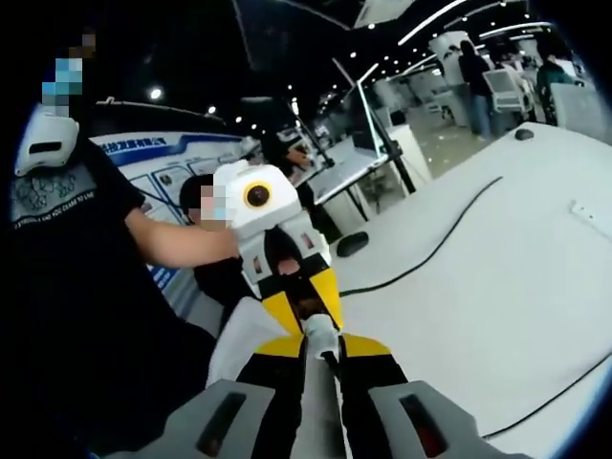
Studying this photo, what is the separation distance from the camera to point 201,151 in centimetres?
218.0

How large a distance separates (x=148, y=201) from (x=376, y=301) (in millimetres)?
1743

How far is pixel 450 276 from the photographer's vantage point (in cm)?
29.3

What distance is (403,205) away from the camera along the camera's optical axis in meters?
0.577

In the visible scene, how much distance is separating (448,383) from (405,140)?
1953mm

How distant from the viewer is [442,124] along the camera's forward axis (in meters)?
3.221

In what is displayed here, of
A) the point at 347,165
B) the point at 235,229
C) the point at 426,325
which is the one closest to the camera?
the point at 235,229

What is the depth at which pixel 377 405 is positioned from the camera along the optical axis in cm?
4.3

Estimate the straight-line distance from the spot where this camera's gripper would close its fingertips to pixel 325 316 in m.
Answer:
0.013

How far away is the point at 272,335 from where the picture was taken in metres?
0.343

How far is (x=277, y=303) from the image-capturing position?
0.153 metres

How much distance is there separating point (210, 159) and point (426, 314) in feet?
9.391

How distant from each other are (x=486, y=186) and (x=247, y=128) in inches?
158.24

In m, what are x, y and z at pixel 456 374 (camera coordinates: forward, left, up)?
(0.166, -0.181, -0.176)

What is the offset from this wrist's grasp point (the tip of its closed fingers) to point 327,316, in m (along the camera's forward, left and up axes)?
(0.010, -0.005, 0.005)

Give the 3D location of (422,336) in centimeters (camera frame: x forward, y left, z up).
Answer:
(24.8, -16.1, -14.9)

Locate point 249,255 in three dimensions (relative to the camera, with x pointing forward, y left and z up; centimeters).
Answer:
(19.5, 6.6, -1.9)

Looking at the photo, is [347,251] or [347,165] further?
[347,165]

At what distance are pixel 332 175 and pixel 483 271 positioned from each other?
0.626 metres

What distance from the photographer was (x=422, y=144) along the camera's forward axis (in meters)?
3.058

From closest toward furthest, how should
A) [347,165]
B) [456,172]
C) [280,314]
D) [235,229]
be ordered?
1. [280,314]
2. [235,229]
3. [456,172]
4. [347,165]

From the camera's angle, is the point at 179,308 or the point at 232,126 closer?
the point at 179,308

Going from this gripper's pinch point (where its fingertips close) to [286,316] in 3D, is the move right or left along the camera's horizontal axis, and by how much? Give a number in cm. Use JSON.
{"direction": "left", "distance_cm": 2.6}

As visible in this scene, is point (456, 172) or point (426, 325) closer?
point (426, 325)

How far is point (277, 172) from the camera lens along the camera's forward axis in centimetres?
18.3

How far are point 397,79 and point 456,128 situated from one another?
78.68 inches

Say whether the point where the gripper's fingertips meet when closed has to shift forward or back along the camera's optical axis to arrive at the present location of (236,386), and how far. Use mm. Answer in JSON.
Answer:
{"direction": "back", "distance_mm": 70}
